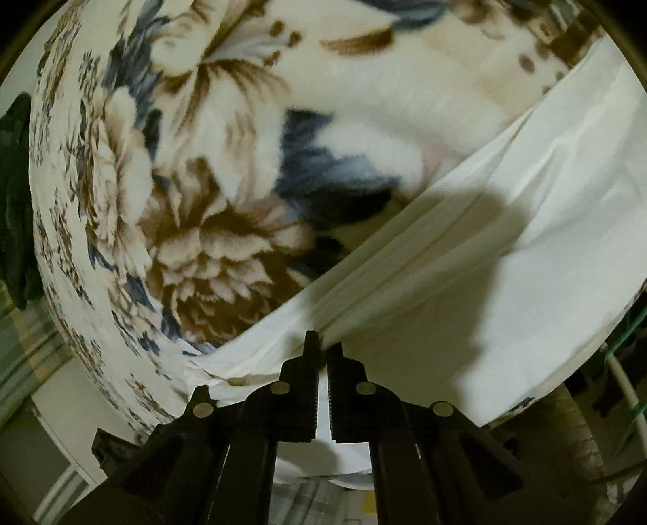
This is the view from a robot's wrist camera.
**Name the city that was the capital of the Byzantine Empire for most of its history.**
The capital of the Byzantine Empire for most of its history was Constantinople.

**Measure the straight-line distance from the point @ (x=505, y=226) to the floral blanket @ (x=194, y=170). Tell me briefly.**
Somewhere around 6.4 in.

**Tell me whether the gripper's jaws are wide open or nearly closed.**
Nearly closed

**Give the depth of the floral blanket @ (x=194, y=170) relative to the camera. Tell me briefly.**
Approximately 4.9 in.

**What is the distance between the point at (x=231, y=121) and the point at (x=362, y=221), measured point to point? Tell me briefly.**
About 3.4 in, straight-line.

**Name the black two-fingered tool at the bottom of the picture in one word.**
Gripper

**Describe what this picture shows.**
A black two-fingered gripper is held over flower-patterned bedding and a plain white cloth, with a few partly visible items around the edges.

